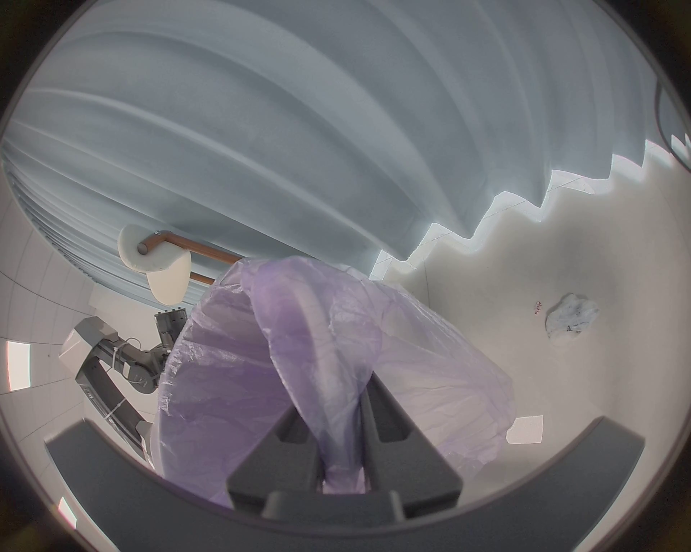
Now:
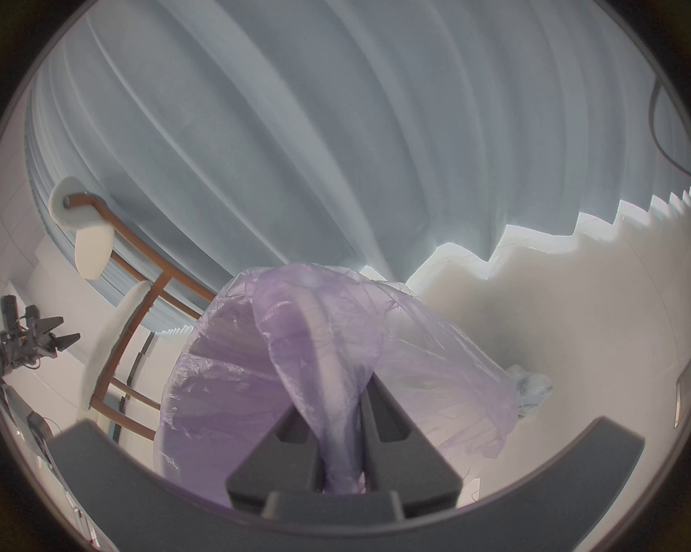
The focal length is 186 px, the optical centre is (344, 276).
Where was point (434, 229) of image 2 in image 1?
[491, 182]
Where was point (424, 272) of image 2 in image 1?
[486, 221]
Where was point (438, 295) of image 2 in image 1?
[502, 240]
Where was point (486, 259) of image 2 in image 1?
[538, 205]
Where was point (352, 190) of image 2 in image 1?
[428, 166]
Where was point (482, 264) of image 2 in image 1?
[535, 209]
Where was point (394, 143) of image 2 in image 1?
[452, 117]
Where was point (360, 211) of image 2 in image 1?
[436, 182]
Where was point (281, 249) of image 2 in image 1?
[363, 225]
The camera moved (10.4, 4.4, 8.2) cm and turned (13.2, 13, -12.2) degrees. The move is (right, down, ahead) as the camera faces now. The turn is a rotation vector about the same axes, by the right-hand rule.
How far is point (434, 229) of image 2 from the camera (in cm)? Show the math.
Match in image 1: (491, 182)
Lens distortion: too large to triangulate
Depth ≈ 42.0 cm
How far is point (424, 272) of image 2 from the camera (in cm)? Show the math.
Match in image 1: (486, 221)
Lens distortion: too large to triangulate
Depth ≈ 47.4 cm
